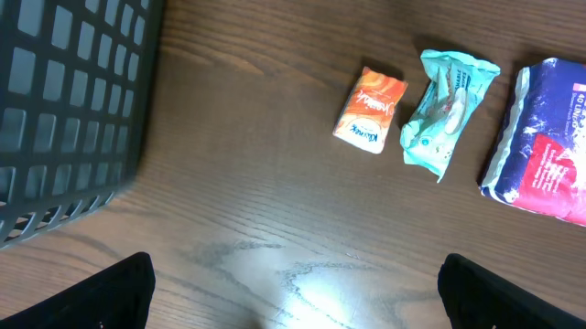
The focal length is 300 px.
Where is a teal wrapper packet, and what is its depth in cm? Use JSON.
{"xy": [461, 74], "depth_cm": 27.1}
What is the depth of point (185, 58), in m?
0.338
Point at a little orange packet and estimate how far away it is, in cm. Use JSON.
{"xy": [364, 119], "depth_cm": 28.5}
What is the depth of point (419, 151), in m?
0.277
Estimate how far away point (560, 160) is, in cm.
24.3
